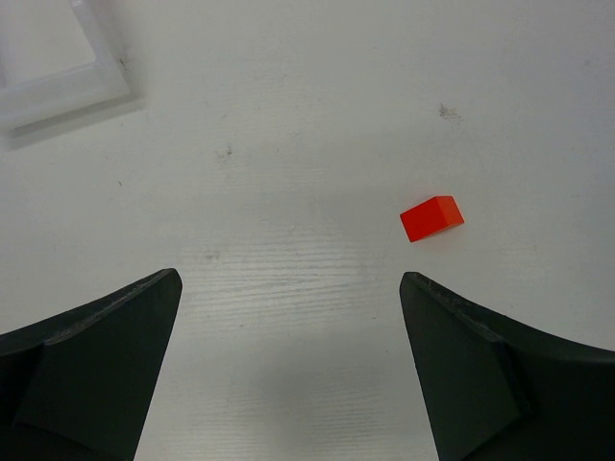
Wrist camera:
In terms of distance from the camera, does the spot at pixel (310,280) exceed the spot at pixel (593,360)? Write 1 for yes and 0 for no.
1
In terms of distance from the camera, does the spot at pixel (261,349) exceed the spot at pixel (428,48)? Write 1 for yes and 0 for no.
0
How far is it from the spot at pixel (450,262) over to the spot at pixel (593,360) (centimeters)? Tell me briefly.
Looks like 25.2cm.
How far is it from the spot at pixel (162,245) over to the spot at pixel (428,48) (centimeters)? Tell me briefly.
Looks like 29.2cm.
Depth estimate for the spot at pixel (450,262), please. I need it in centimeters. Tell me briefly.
Depth: 30.0cm.
